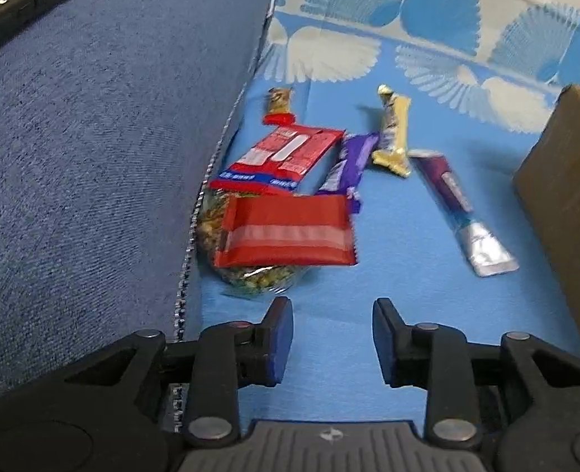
For my depth test, please say which of the yellow bar seen at (394, 138) and the fan-patterned cloth seen at (458, 1) is the farther object. Reply in plain English. Of the yellow bar seen at (394, 138) and the fan-patterned cloth seen at (458, 1), the one farther from the camera is the fan-patterned cloth.
How far does the camera sit from the red packet seen at (285, 237) (inches)? Reply in plain English. The distance from the camera to the red packet seen at (285, 237) is 9.5 inches.
i need the depth for the small red-tipped snack seen at (279, 108)
In inches, please. Reply in plain English. The photo places the small red-tipped snack seen at (279, 108) at a depth of 16.0 inches.
Camera distance of the purple bar seen at (346, 175) (inches)? Reply in plain English. From where the picture was taken, the purple bar seen at (346, 175) is about 12.8 inches away.
From where this photo was taken, how far away is point (237, 197) (inches)? Reply in plain English. The range from the camera to point (237, 197) is 10.6 inches.
